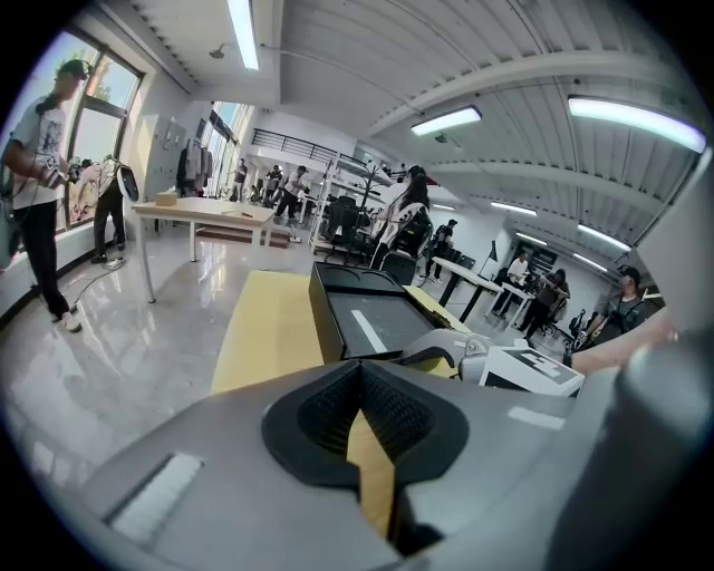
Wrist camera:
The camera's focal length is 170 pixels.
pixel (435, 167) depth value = 943.2 cm
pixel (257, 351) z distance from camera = 54.5 cm
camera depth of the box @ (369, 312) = 72.4 cm
